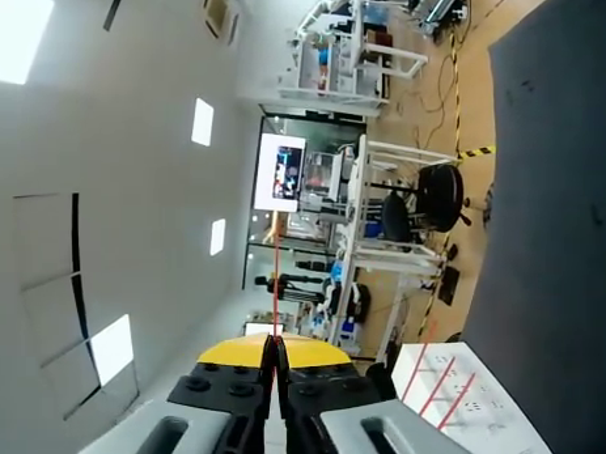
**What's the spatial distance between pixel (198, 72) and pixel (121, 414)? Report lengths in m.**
Estimated: 4.18 meters.

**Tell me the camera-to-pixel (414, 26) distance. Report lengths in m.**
Looks like 2.43 meters.

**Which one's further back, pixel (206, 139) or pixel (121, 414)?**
Pixel (206, 139).

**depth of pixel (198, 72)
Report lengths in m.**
The camera is 2.87 meters from pixel (198, 72).

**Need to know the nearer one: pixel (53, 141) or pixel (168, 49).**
Pixel (53, 141) sits closer.

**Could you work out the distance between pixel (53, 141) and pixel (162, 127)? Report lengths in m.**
Approximately 1.40 meters.

